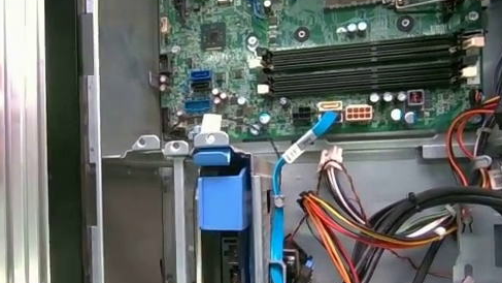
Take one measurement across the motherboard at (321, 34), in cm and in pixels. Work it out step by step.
Real span ≈ 24.2 cm
Edges: (160, 34), (480, 34)
Span in the image = 480 − 160 = 320 px
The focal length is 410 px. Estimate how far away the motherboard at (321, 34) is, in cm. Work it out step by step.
Depth = focal length × real span / span in the image = 410 × 24.2 / 320 = 31.0 cm
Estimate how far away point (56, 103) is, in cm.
20.5
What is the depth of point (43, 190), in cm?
41.2
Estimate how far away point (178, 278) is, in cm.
21.0
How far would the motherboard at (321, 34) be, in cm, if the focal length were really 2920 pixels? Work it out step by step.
Depth = focal length × real span / span in the image = 2920 × 24.2 / 320 = 220.8 cm
